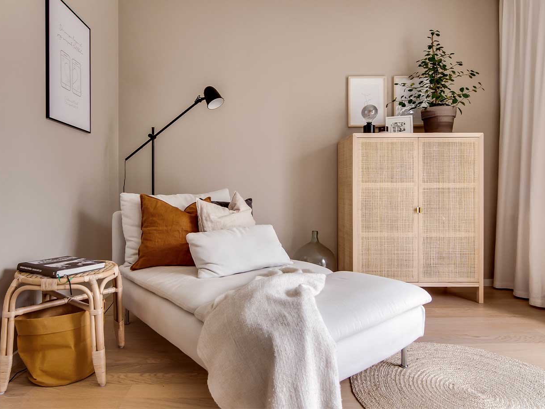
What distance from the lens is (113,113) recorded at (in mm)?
2928

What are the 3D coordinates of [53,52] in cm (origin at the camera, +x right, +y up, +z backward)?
(-128, 89, -204)

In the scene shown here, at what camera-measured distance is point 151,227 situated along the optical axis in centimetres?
205

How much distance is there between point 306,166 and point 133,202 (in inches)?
60.0

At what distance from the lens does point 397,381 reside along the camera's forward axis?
5.17ft

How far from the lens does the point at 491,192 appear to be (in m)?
3.11

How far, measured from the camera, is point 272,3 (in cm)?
304

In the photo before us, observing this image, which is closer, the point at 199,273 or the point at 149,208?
the point at 199,273

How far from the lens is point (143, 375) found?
164cm

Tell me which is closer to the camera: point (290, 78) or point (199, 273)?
point (199, 273)

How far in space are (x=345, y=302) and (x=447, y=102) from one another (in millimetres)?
2486

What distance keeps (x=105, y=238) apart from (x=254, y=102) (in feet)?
5.50

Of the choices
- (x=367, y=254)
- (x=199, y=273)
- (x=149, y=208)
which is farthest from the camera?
(x=367, y=254)

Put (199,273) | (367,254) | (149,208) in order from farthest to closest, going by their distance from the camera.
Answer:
(367,254) > (149,208) > (199,273)

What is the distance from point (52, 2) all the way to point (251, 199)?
66.6 inches

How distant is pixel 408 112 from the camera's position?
307 cm

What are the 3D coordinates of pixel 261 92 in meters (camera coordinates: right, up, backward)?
(-0.10, 0.98, -3.06)

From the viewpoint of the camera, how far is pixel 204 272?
1782 mm

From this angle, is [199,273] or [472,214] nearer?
[199,273]

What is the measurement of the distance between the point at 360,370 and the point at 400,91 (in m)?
2.47

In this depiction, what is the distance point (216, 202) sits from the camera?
2.35 m

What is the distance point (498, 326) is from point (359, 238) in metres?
1.02

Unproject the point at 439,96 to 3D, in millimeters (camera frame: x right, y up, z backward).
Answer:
(1332, 856, -2785)
